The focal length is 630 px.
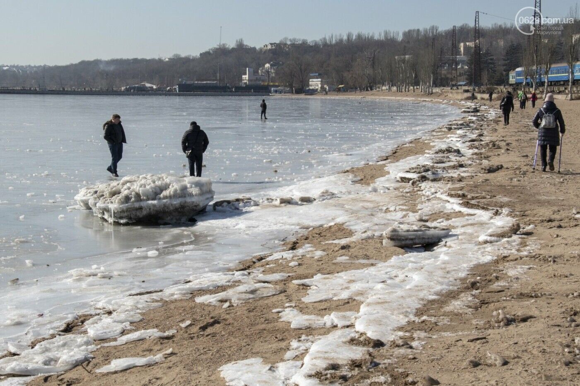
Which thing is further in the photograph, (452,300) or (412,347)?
(452,300)

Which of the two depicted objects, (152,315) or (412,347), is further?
(152,315)

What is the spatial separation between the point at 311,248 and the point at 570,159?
9685 millimetres

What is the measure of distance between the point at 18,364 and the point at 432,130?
27.4m

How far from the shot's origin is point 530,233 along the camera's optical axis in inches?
312

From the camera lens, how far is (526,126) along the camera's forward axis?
27828mm

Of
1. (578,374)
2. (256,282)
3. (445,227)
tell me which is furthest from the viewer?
(445,227)

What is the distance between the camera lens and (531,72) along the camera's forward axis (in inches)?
2709

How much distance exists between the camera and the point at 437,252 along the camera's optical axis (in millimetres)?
7469

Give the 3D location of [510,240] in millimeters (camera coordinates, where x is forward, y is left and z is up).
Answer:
(7652, -2699, -578)

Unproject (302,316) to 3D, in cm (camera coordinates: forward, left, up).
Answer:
(550, -11, -109)

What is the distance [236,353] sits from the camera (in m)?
4.75

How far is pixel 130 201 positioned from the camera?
10414 mm

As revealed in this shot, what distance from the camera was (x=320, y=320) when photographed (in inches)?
210

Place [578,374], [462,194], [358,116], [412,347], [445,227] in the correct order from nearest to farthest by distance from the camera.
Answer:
1. [578,374]
2. [412,347]
3. [445,227]
4. [462,194]
5. [358,116]

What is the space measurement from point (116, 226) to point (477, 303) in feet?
21.8

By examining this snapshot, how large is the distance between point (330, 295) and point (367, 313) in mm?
800

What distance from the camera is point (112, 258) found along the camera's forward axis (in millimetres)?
8234

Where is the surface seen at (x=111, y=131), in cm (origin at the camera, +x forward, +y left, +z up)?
(1512, 431, 149)

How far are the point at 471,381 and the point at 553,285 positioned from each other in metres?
2.32

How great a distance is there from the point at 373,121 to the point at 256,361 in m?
38.2

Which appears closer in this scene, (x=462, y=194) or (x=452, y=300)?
(x=452, y=300)

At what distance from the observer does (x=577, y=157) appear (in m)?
15.5
